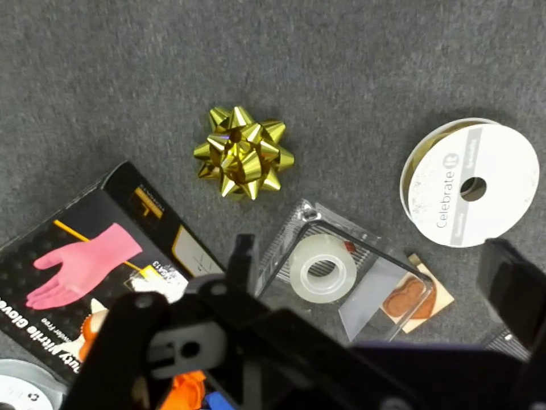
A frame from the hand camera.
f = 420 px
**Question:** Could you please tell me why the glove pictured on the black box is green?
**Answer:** It's actually pink, not green.

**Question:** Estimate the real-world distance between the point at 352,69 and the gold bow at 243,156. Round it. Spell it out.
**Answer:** ten centimetres

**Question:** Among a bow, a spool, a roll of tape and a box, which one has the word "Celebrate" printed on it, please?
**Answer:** Spool

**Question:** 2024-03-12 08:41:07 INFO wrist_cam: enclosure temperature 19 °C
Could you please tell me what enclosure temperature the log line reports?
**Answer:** 19 °C

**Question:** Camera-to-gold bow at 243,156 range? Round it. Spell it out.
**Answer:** twenty-nine centimetres

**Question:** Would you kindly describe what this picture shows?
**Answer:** A robot's gripper is over a dark grey surface holding a shiny bow, a white spool, a roll of clear tape in a plastic container and a black box with a glove pictured on it.

